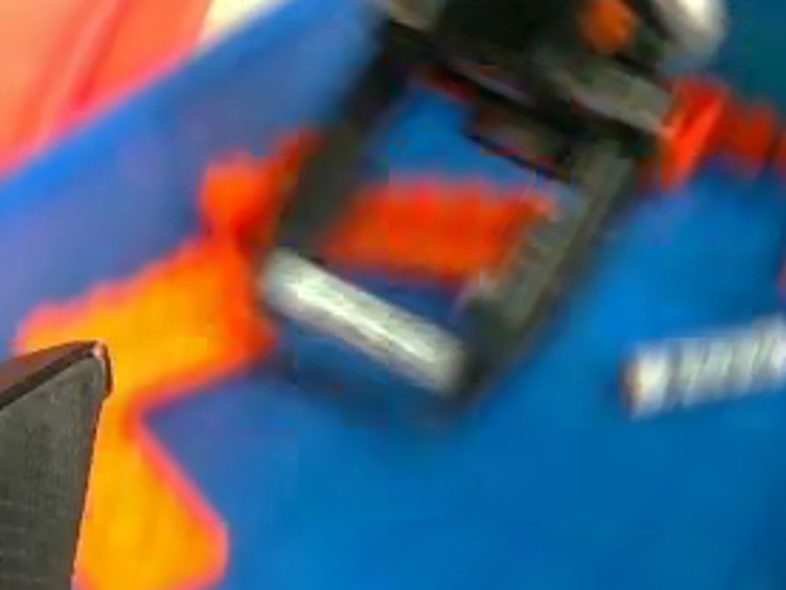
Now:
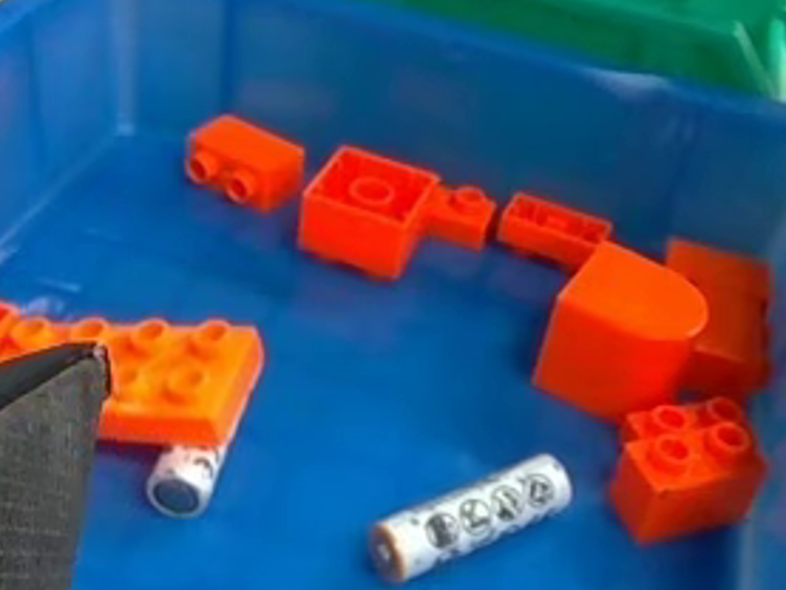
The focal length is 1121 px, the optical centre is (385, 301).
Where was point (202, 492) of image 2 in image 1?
hidden
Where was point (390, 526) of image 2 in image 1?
[634, 360]
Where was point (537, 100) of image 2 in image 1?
out of view
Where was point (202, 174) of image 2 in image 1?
hidden
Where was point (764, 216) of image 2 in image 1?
out of view
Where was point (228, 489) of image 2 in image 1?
hidden
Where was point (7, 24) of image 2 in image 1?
out of view
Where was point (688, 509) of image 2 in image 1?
out of view
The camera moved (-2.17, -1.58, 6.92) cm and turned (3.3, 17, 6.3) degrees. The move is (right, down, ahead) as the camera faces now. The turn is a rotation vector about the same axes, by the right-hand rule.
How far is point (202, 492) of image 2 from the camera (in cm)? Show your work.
Match in image 1: hidden, so can't triangulate
Depth by eye ~ 23.6 cm
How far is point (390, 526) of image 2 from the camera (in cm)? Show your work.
Match in image 1: (634, 360)
Lens distortion: small
Without the rotation = (634, 360) rotated by (-3.3, -17, -6.3) degrees = (307, 414)
Shift in y = 414 - 526 = -112 px
Pixels from centre = 414 - 301 = 113 px
Depth = (focal length * move down - pixels from centre * move ahead) / shift = (1121 * (-1.58) - 113 * 6.92) / (-112) = (-1771.18 - 781.96) / (-112) = -2553.14 / (-112) = 22.8 cm
